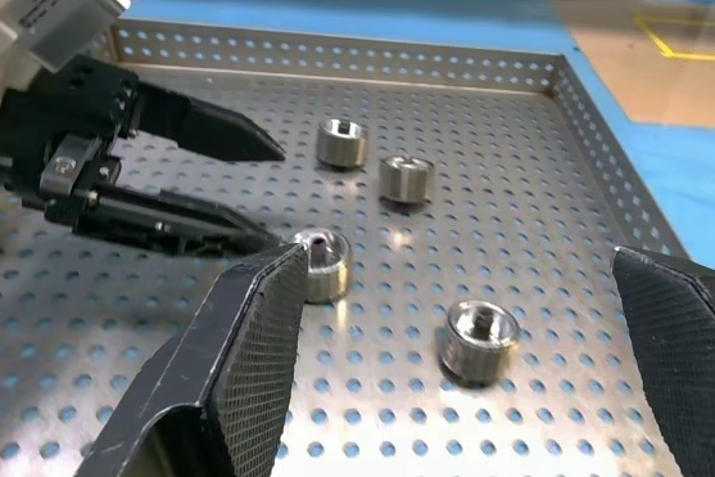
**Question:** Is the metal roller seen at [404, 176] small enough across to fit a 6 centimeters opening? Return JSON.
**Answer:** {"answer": true}

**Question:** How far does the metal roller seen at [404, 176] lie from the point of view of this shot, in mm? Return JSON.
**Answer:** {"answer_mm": 316}

